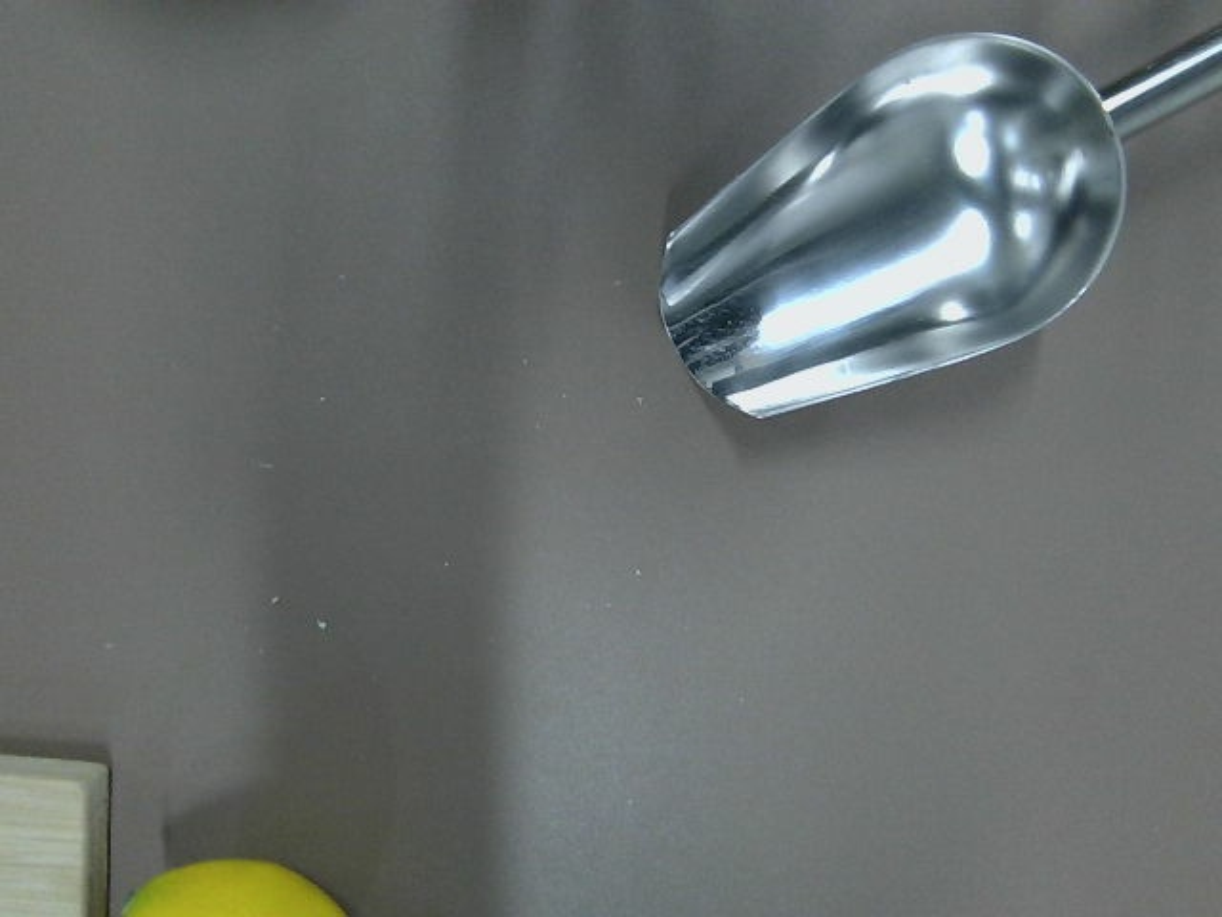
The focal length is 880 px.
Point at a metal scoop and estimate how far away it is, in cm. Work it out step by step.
Position in the image: (936, 214)
Opposite edges: (699, 382), (1125, 78)
Span in pixels = √((1125 − 699)² + (382 − 78)²) = 523 px
True span ≈ 16.5 cm
Distance from the camera = focal length × true span / span in pixels = 880 × 16.5 / 523 = 27.8 cm
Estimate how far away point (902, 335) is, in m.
0.296
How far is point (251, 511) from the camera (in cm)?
32.3
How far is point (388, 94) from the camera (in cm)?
31.3
